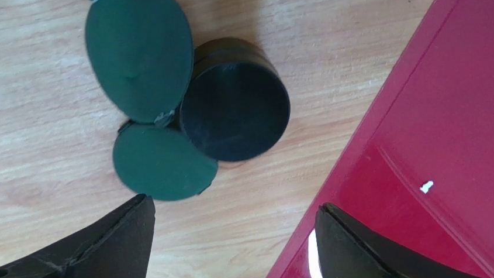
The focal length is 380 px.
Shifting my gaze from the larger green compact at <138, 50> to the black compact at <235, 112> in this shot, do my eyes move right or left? right
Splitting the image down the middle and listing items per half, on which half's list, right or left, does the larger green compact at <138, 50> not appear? right
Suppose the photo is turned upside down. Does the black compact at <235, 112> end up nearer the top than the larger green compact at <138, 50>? yes
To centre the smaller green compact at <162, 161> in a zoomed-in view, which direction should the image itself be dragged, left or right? right
